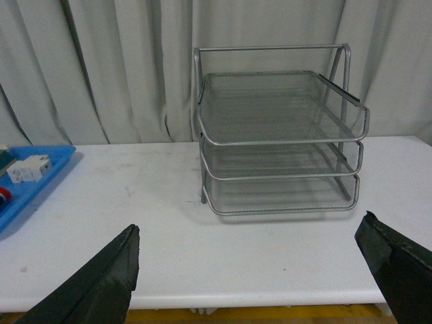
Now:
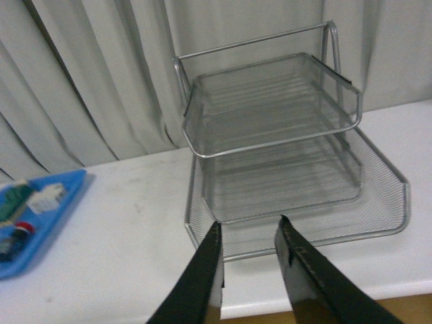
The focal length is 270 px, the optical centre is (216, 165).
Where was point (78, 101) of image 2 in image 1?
[82, 75]
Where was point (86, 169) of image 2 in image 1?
[75, 146]
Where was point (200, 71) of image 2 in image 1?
[212, 69]
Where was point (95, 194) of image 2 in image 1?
[82, 172]
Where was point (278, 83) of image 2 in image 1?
[282, 95]
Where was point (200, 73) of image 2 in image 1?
[211, 71]
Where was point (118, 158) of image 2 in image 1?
[109, 142]
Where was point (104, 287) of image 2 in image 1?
hidden
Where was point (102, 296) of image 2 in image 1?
hidden
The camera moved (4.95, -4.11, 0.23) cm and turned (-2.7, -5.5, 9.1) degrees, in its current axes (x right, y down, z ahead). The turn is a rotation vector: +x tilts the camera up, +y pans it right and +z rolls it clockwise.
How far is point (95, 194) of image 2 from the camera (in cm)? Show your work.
Same point in image 1: (82, 172)
Lens distortion: small
Without the rotation = (82, 172) rotated by (2.7, 5.5, -9.1) degrees = (115, 178)
Disparity in x = 115 − 95 = 20 px
Pixels from centre = 115 − 216 = -101 px
Depth = (focal length × move right − pixels from centre × move ahead) ÷ disparity = (270 × 4.95 − (-101) × 0.23) ÷ 20 = (1336.5 − (-23.23)) ÷ 20 = 1359.73 ÷ 20 = 68.0 cm
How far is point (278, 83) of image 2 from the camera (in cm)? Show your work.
Same point in image 1: (282, 95)
Lens distortion: small
Without the rotation = (282, 95) rotated by (2.7, 5.5, -9.1) degrees = (298, 67)
Disparity in x = 298 − 278 = 20 px
Pixels from centre = 298 − 216 = 82 px
Depth = (focal length × move right − pixels from centre × move ahead) ÷ disparity = (270 × 4.95 − 82 × 0.23) ÷ 20 = (1336.5 − 18.86) ÷ 20 = 1317.64 ÷ 20 = 65.9 cm
